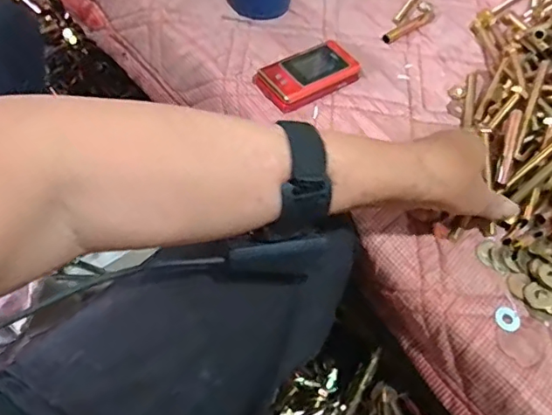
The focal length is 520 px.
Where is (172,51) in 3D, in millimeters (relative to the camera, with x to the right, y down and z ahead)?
(-117, -175, 586)

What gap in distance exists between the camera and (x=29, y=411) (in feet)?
1.201

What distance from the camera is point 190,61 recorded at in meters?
0.573

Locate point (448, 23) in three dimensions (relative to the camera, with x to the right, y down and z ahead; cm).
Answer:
(21.3, -22.8, 64.5)

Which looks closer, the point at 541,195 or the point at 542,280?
the point at 542,280

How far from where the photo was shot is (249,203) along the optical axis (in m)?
0.310

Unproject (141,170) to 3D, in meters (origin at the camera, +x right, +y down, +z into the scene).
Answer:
(-0.069, -0.019, 0.270)

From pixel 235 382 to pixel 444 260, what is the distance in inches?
7.85

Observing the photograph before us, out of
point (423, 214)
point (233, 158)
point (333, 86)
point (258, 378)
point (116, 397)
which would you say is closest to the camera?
point (233, 158)

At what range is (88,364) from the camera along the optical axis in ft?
1.225

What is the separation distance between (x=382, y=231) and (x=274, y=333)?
0.429 ft

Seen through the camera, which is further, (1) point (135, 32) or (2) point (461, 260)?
(1) point (135, 32)

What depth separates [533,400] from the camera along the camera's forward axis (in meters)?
0.383

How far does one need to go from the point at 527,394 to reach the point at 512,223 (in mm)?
148

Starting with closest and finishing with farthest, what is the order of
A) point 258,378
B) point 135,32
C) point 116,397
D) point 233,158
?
point 233,158, point 116,397, point 258,378, point 135,32

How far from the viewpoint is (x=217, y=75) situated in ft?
1.835

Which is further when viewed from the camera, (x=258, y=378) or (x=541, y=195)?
(x=541, y=195)

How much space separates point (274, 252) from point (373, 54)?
0.335 meters

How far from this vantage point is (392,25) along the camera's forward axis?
0.634 meters

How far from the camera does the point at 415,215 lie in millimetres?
461

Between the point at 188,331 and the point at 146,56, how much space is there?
367 mm

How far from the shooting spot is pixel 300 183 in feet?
1.038

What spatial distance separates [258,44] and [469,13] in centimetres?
28.0
